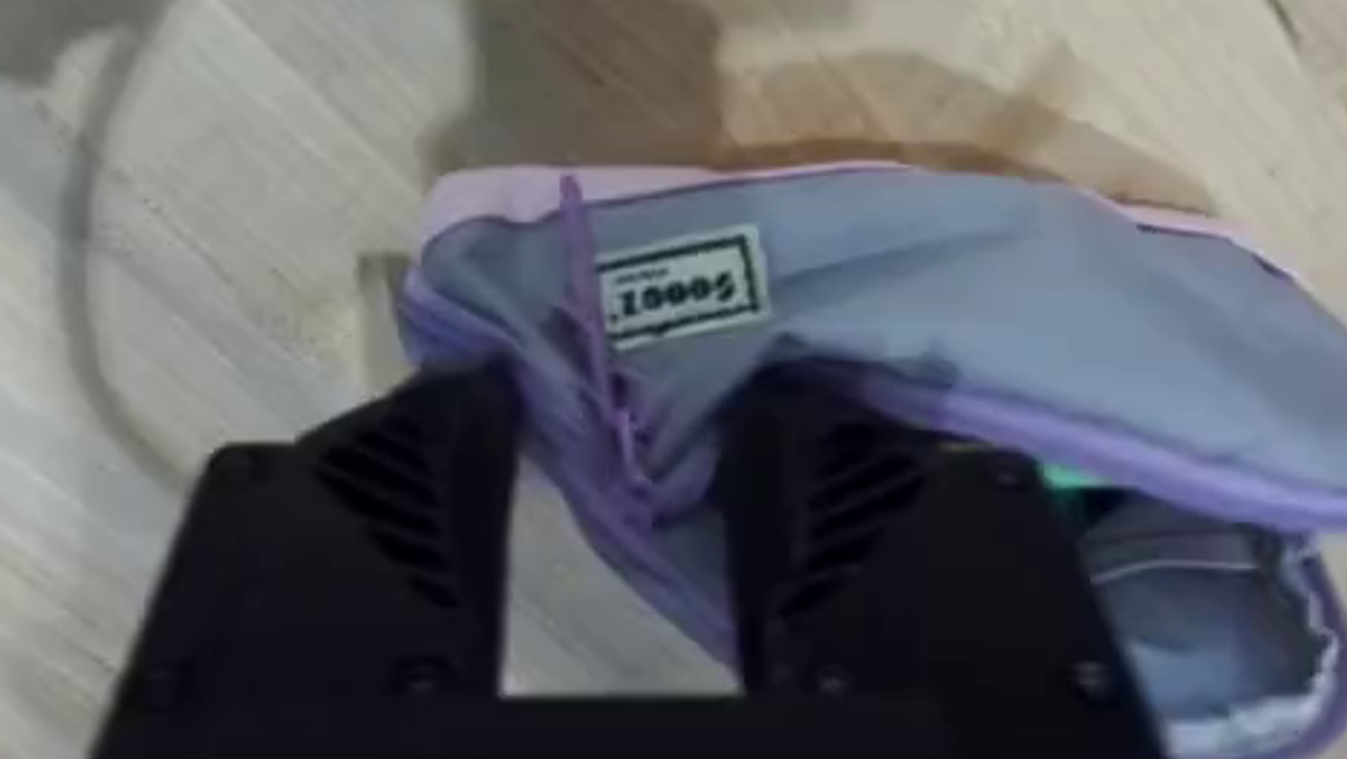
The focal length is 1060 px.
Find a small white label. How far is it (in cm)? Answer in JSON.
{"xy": [676, 290], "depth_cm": 21.3}
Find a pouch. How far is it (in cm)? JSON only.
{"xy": [1039, 356], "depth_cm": 19.7}
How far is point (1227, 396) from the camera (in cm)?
19.5
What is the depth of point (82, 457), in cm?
26.7
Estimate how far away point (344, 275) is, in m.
0.258
